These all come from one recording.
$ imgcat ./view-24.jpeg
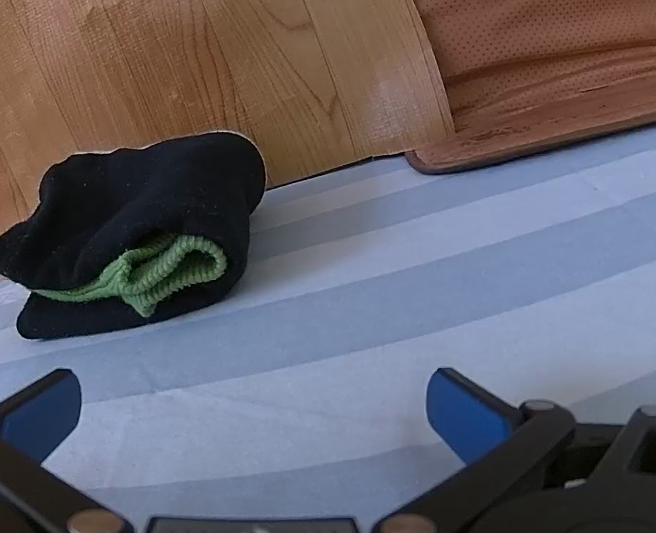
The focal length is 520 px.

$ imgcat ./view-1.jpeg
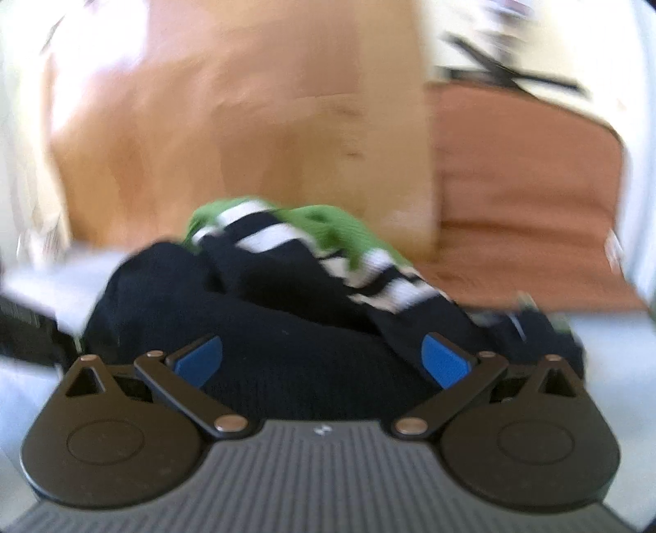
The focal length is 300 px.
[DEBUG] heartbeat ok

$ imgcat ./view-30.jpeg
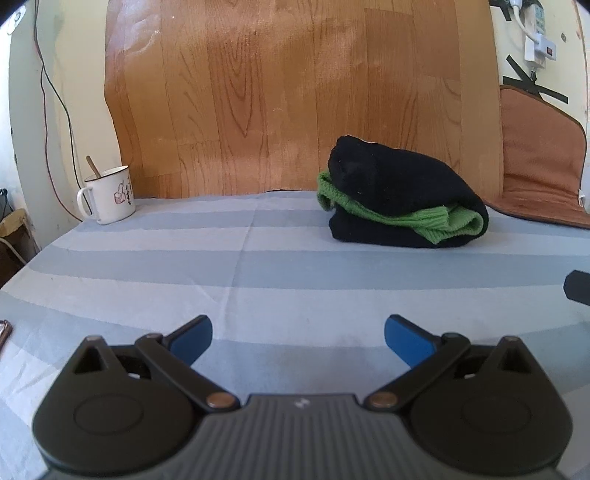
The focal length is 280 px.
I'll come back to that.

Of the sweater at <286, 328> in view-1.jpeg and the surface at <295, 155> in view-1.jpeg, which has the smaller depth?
the sweater at <286, 328> in view-1.jpeg
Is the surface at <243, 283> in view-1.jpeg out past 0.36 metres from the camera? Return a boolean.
false
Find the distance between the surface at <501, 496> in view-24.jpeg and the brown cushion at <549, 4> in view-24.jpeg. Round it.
0.47 metres
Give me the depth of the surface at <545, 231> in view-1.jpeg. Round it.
0.35 metres
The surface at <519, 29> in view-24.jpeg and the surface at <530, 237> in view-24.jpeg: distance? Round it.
0.26 metres
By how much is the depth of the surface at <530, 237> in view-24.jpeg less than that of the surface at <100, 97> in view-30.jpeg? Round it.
0.12 metres
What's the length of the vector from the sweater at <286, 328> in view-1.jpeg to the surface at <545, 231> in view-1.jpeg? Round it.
0.40 metres
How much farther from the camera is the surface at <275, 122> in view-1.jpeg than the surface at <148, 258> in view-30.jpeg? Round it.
0.11 metres
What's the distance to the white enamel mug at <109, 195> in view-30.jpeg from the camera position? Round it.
0.36 metres
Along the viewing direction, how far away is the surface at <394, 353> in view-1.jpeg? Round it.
0.15 metres
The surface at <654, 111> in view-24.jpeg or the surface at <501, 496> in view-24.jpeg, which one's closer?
the surface at <501, 496> in view-24.jpeg
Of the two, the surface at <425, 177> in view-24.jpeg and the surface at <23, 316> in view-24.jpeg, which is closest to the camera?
the surface at <23, 316> in view-24.jpeg
